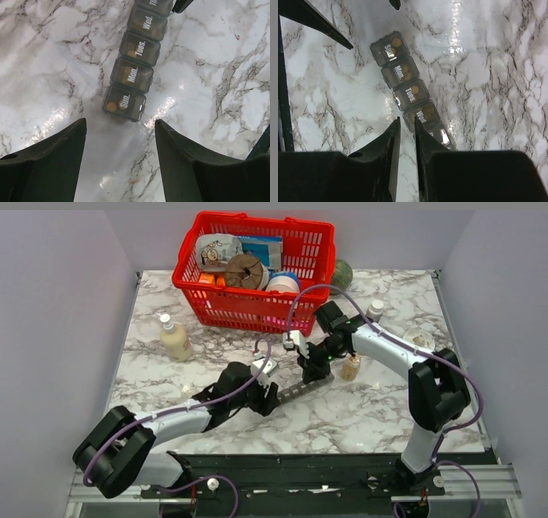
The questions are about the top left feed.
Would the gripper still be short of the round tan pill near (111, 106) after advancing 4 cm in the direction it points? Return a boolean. false
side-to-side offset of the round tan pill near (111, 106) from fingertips left 0.9 cm
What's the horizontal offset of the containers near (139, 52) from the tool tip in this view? right 1.7 cm
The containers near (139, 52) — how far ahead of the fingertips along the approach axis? 7.1 cm
